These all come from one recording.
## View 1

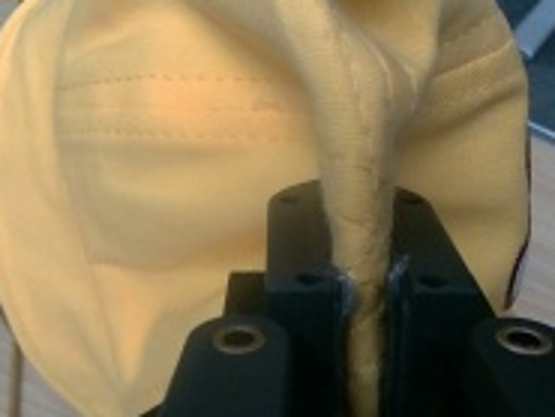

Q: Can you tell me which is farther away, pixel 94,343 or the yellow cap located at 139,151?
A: pixel 94,343
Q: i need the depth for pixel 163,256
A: approximately 14.6 centimeters
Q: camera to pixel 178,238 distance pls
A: approximately 14.2 centimeters
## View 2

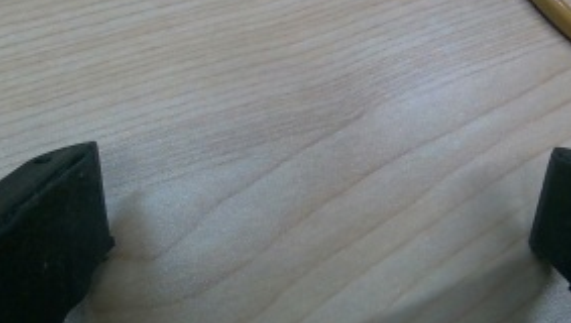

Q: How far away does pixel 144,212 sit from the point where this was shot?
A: approximately 10.2 centimeters
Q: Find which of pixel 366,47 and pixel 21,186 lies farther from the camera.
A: pixel 366,47
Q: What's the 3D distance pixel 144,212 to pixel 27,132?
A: approximately 3.9 centimeters
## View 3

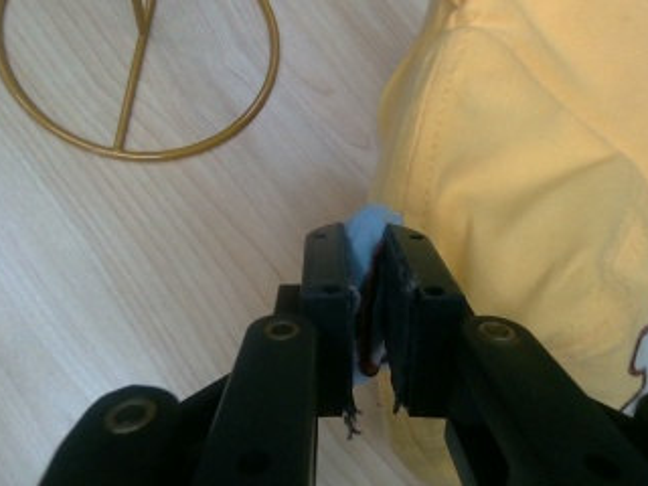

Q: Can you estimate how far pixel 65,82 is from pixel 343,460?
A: approximately 26.5 centimeters
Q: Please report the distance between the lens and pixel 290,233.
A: approximately 26.2 centimeters
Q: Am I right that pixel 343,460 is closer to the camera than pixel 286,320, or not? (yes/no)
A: no
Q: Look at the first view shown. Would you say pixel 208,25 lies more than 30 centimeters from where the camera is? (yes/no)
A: no
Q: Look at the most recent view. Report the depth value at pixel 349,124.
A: approximately 28.4 centimeters
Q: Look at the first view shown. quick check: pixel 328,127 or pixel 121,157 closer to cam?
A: pixel 328,127
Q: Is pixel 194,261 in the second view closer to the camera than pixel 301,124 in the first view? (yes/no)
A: yes
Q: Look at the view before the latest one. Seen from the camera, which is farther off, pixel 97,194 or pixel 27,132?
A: pixel 27,132
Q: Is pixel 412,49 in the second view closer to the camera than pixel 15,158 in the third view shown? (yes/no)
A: yes
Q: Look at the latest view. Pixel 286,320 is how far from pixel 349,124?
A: approximately 22.7 centimeters
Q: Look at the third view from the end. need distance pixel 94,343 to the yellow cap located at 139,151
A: approximately 5.7 centimeters
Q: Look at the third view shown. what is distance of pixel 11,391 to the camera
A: approximately 21.3 centimeters
